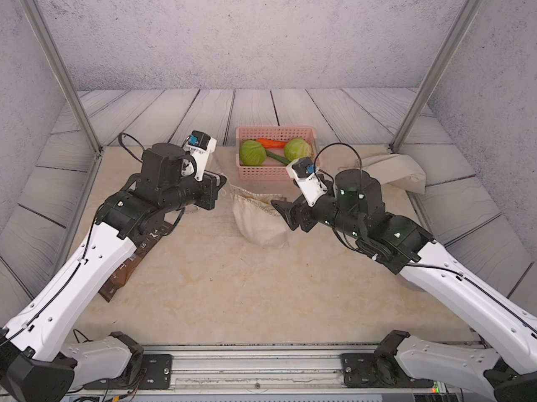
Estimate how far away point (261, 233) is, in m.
0.822
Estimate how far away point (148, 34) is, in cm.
93.9
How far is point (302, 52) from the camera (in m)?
0.983
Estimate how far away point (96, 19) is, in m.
0.909
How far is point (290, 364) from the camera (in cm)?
75.9
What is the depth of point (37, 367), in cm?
37.1
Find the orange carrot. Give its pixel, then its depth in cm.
(267, 143), 122.0 cm
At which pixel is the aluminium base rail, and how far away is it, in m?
(205, 370), 0.758 m
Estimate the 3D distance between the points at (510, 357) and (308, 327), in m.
0.467
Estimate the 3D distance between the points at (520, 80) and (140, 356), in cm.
105.8
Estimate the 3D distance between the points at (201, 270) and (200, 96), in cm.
58.0
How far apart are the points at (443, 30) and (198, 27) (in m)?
0.721
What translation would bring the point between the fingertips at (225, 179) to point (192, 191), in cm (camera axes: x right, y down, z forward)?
-6.2, 1.9, -10.8
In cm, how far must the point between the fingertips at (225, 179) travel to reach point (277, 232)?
22.6
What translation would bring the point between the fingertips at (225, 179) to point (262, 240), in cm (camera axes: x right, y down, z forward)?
9.7, 16.7, 14.0
